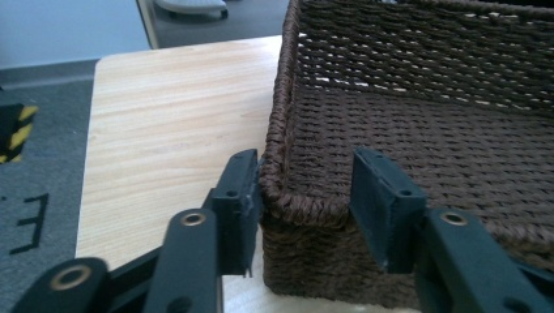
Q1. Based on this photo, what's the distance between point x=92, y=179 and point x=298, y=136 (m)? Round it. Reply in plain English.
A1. About 0.20 meters.

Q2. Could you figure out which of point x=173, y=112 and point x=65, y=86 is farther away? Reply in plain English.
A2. It would be point x=65, y=86.

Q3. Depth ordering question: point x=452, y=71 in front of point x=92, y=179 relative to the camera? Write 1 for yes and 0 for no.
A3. 0

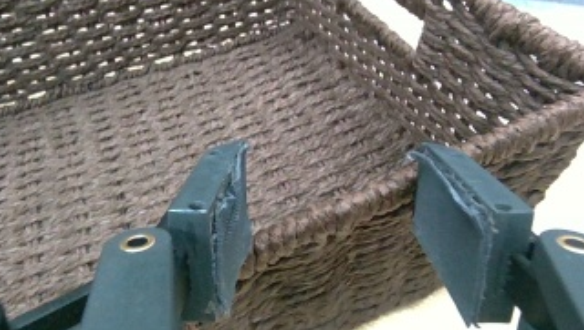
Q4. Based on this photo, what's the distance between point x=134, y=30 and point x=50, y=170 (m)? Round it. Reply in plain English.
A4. About 0.12 meters.

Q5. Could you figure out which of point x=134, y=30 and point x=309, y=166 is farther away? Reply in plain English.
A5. It would be point x=134, y=30.

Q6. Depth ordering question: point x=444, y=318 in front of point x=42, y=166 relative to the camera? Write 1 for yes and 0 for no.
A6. 1

